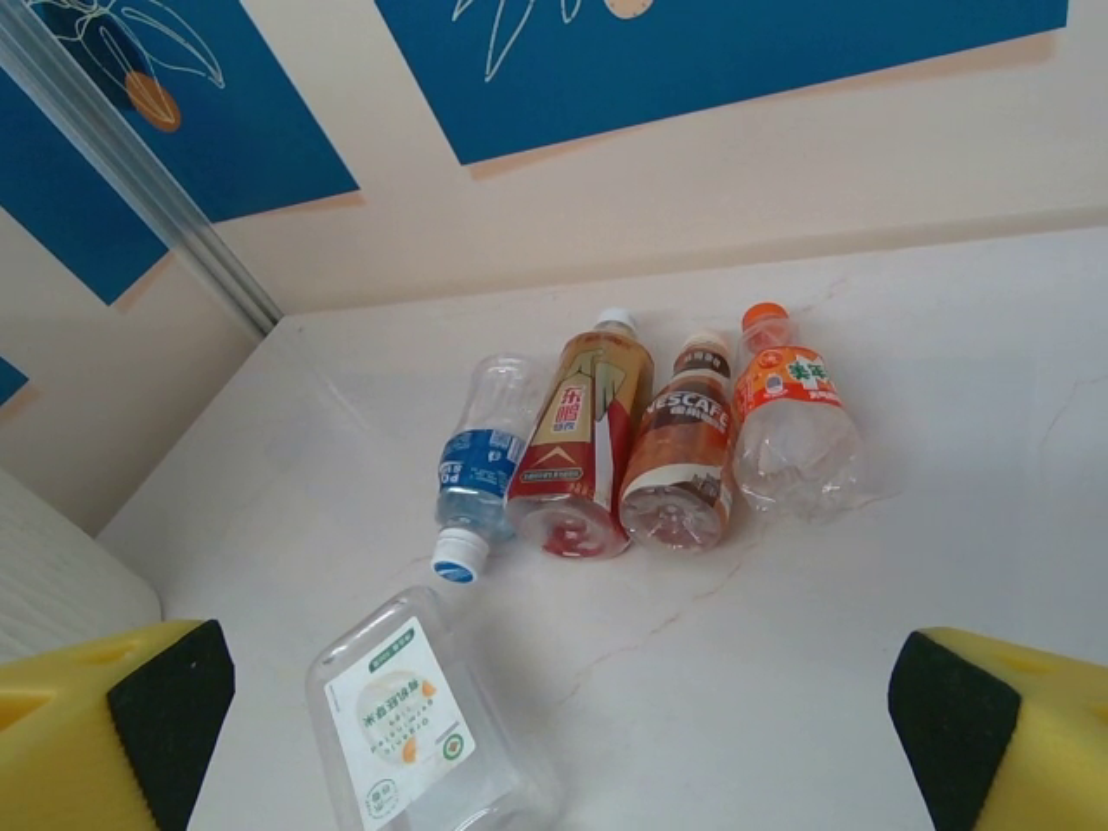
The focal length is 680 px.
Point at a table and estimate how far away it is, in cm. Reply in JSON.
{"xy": [935, 520], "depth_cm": 33.6}
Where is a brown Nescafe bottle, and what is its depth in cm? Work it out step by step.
Location: (681, 445)
Opposite edges: (635, 440), (731, 442)
Span in the image = √((731 − 635)² + (442 − 440)²) = 96 px
True span ≈ 5.1 cm
Distance from the camera = focal length × true span ÷ span in the image = 680 × 5.1 ÷ 96 = 36.1 cm
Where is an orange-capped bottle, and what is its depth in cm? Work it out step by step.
Location: (788, 416)
Opposite edges: (736, 406), (843, 408)
Span in the image = √((843 − 736)² + (408 − 406)²) = 107 px
True span ≈ 5.4 cm
Distance from the camera = focal length × true span ÷ span in the image = 680 × 5.4 ÷ 107 = 34.3 cm
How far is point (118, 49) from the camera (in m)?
0.624
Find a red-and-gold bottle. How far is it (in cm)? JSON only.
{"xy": [577, 433], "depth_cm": 38.7}
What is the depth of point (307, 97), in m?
0.585
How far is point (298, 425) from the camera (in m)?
0.648
